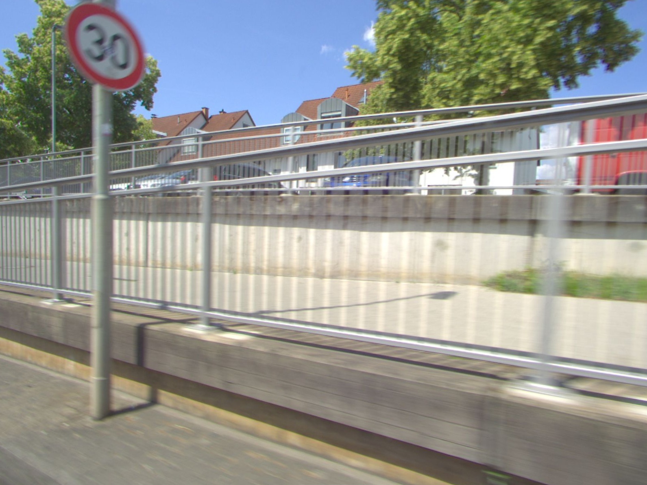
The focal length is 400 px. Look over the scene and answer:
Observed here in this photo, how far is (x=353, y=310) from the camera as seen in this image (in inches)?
167

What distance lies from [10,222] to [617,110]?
624cm

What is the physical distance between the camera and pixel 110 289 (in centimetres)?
322

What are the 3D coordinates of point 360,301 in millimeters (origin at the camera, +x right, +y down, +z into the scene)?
(448, 693, 4813)

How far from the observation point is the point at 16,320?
4721mm

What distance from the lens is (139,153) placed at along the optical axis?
385 inches

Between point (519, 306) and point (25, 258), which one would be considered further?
point (25, 258)

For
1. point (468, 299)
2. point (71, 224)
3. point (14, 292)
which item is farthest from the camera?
point (14, 292)

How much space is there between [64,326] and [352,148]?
3518 mm

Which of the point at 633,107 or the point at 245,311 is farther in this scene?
the point at 245,311

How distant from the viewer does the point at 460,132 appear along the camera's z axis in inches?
81.0

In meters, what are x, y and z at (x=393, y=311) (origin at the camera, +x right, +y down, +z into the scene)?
(0.76, 0.71, 4.23)

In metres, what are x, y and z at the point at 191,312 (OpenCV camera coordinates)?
(-1.27, 0.65, 3.90)

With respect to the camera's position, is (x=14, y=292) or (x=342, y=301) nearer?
(x=342, y=301)

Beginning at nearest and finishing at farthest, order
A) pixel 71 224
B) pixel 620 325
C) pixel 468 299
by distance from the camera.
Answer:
pixel 620 325
pixel 71 224
pixel 468 299

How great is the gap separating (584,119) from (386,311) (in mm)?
3119

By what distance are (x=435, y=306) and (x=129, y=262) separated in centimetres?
320

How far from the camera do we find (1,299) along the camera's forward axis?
16.3 feet

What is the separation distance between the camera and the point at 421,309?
4375mm

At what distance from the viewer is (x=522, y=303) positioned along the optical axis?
15.2ft

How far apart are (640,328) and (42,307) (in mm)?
5898

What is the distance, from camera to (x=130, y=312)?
3.98 meters

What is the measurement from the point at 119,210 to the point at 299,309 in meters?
1.96
